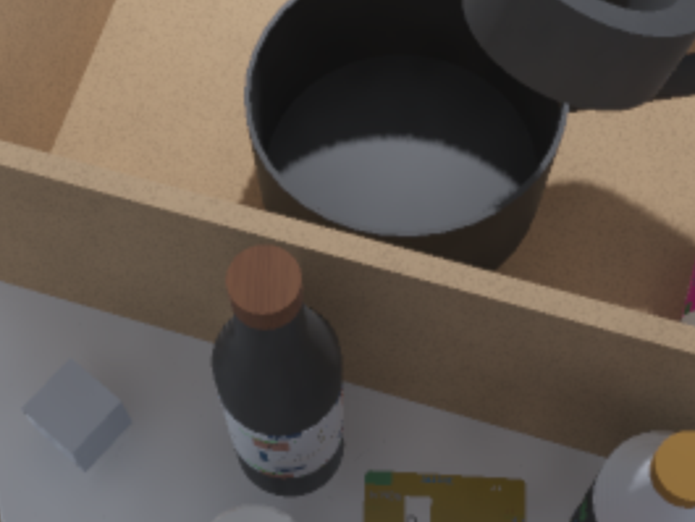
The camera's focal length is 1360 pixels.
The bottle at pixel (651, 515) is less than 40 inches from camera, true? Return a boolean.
True
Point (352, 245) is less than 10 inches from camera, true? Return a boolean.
False
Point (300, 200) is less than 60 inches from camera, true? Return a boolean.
True
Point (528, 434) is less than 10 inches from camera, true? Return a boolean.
False
